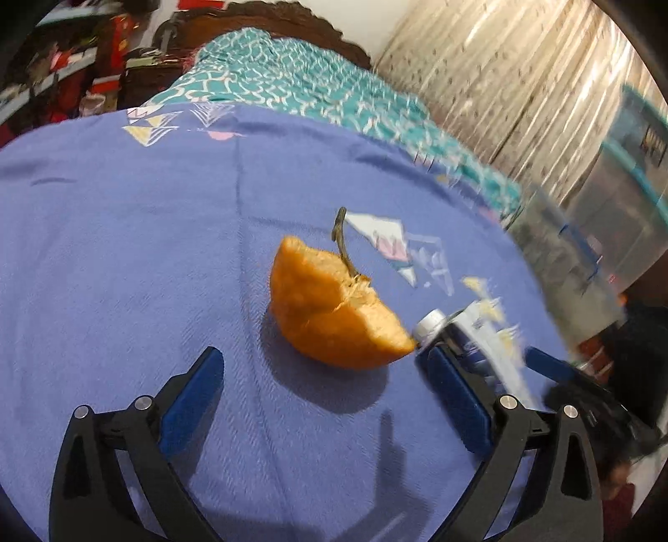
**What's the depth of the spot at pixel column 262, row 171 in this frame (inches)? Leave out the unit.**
10.1

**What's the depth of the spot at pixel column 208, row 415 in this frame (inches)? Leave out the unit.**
4.0

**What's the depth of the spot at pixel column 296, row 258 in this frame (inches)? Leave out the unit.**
4.6

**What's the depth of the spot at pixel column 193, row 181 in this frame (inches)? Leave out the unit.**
8.0

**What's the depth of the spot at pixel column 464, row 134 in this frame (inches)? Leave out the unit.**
48.6

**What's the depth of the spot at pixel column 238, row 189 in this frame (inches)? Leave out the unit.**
8.7

